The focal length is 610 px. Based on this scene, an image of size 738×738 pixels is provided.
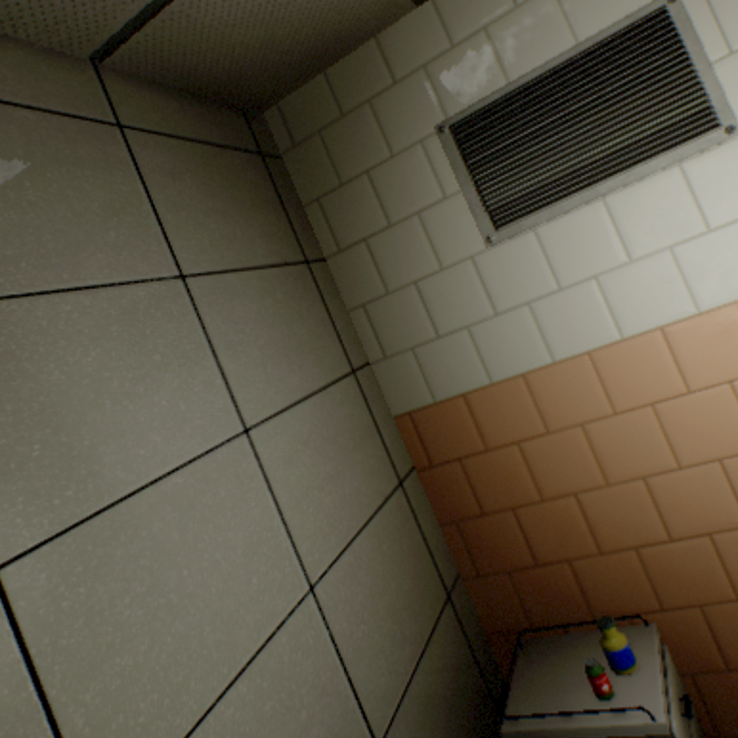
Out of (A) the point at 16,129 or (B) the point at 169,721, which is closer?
(B) the point at 169,721

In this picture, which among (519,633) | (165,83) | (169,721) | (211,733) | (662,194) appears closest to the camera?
(169,721)

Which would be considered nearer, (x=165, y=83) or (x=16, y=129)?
(x=16, y=129)

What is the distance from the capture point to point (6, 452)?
3.62 ft

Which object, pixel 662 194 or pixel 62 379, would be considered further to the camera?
pixel 662 194

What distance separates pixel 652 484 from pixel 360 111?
1817 millimetres

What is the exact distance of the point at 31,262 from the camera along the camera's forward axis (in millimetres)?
1282

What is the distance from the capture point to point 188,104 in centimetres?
208

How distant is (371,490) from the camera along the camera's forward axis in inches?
90.6

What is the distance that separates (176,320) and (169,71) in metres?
0.91

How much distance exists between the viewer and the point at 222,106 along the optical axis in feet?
7.53

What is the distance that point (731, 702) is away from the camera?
2457 millimetres

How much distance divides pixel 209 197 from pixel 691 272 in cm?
166

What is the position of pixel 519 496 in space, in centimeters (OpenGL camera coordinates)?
(58, -50, -257)

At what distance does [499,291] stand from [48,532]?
1.80m

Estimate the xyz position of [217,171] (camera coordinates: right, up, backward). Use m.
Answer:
(-0.55, 0.71, -2.10)

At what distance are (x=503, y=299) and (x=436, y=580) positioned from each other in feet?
3.73

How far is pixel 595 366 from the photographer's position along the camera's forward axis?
2.36m

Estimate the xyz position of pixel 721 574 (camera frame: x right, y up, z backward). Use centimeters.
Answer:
(124, -72, -237)

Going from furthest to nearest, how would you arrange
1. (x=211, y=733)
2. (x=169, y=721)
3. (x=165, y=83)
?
1. (x=165, y=83)
2. (x=211, y=733)
3. (x=169, y=721)

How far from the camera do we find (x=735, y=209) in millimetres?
2097

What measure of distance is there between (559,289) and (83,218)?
5.48ft

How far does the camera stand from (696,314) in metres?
2.21
